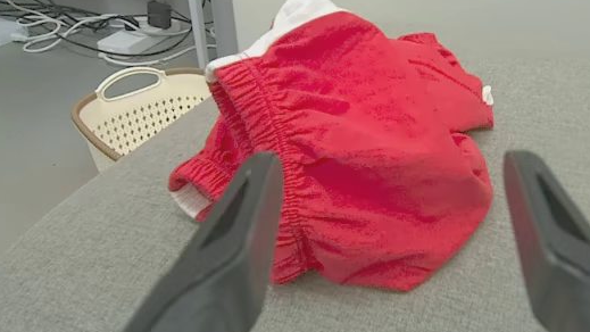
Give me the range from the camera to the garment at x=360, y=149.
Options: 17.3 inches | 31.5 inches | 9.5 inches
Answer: 9.5 inches
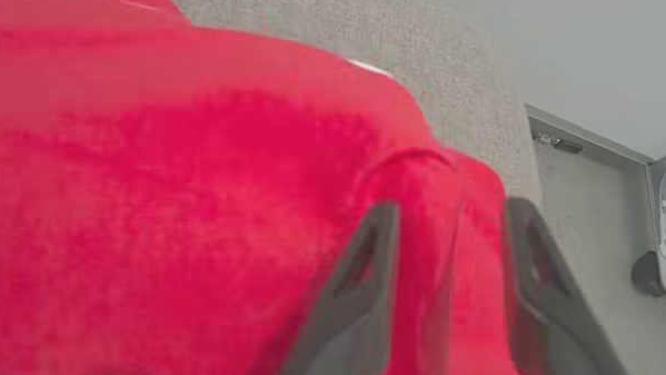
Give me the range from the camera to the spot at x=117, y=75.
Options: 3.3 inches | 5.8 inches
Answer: 5.8 inches
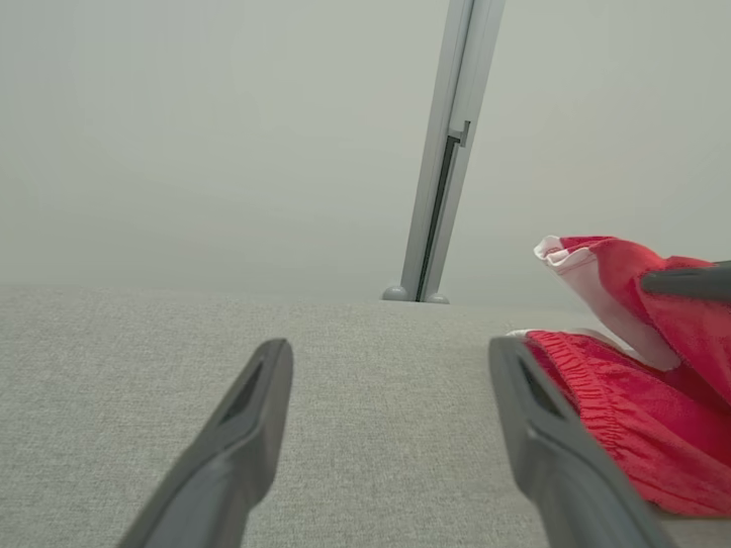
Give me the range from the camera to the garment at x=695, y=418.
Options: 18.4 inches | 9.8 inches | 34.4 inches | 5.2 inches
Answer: 9.8 inches
